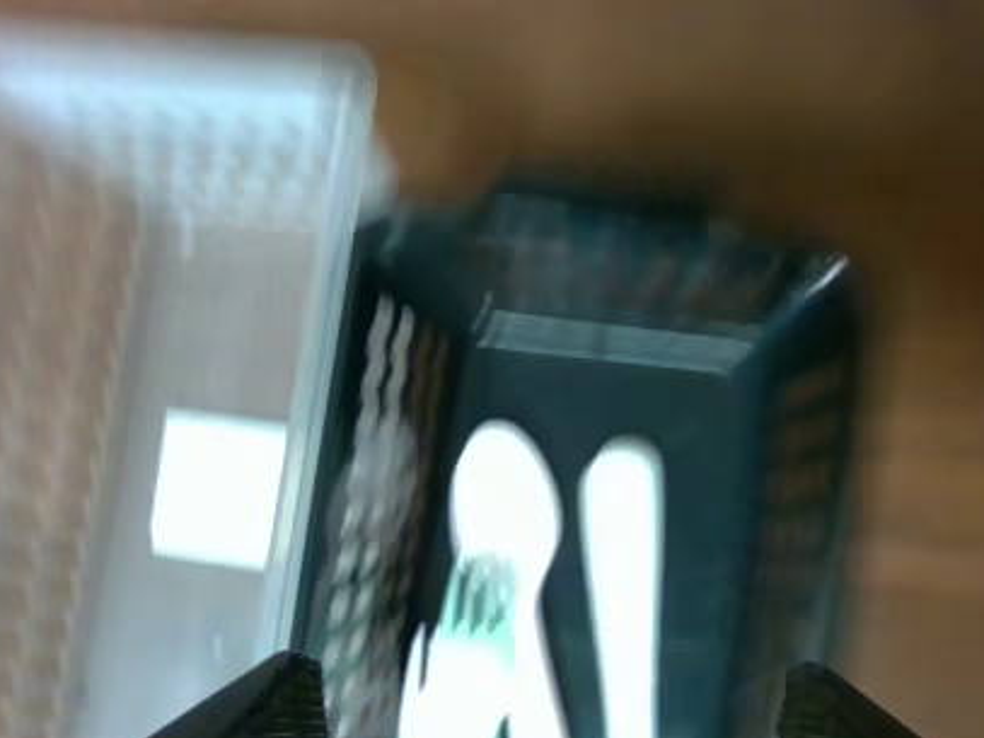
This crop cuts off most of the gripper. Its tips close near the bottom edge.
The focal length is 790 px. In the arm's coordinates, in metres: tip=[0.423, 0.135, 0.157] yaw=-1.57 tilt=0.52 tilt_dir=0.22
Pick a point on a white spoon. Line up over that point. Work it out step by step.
White spoon: pixel (632, 506)
Spot straight below the gripper: (611, 580)
Offset right in the picture ≈ 0.006 m
Offset up in the picture ≈ 0.024 m
Picture right, in the arm's axes = (cos(yaw), sin(yaw)) = (cos(-1.57), sin(-1.57)) = (0.001, -1.000)
Picture up, in the arm's axes = (-sin(yaw), cos(yaw)) = (1.000, 0.001)
Move = offset right × picture right + offset up × picture up = 0.006 × (0.001, -1.000) + 0.024 × (1.000, 0.001) = (0.024, -0.006) m
Target = tip + move = (0.423, 0.135) + (0.024, -0.006) = (0.447, 0.129) m
Distance to move = √(0.024² + (-0.006)²) = 0.025 m
Lined up to begin with (within 0.02 m)? 0.025 ≥ 0.02, so no
